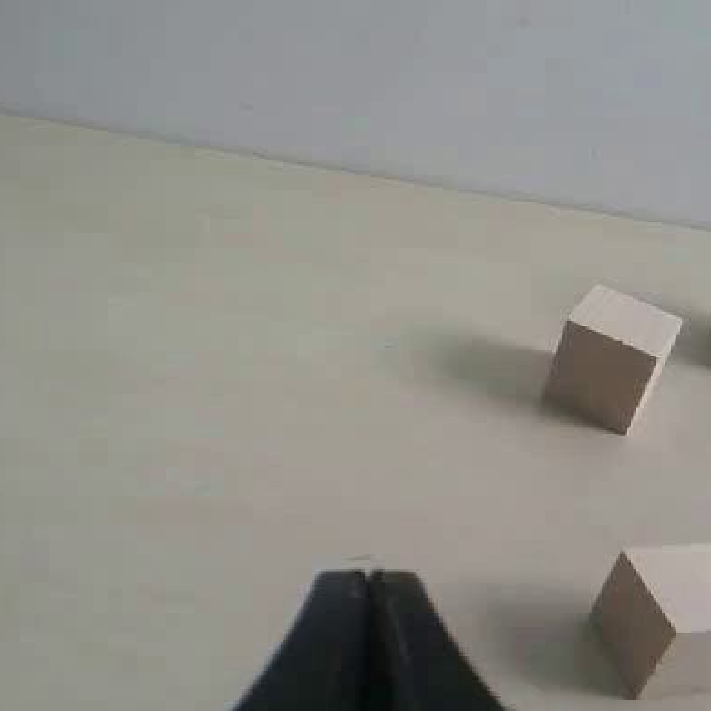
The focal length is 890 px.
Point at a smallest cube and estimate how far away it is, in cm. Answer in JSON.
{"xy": [680, 620], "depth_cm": 30.8}
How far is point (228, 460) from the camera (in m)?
0.392
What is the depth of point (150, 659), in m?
0.306
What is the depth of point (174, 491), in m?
0.371
